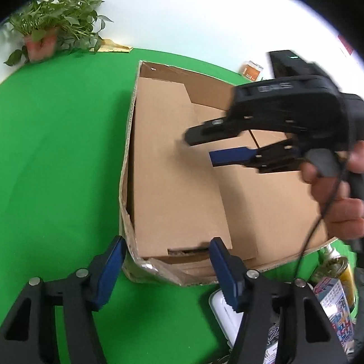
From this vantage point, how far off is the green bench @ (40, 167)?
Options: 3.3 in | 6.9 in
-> 6.9 in
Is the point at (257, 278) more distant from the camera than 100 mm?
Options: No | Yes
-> No
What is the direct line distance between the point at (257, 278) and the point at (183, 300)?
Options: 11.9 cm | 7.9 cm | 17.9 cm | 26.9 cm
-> 11.9 cm
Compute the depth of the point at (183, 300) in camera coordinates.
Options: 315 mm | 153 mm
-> 153 mm
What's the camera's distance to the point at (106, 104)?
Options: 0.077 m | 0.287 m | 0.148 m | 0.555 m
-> 0.287 m
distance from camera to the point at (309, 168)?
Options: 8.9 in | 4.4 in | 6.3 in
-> 4.4 in
